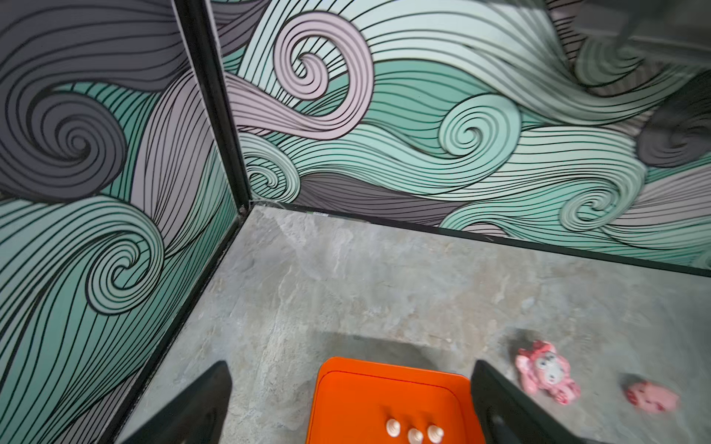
fingertip distance (the orange tray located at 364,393) = 26.6 cm
viewer distance to the pink figurine located at 544,367 = 32.2 cm
the pink figurine located at 544,367 lateral offset from jaws = 25.3 cm to the right
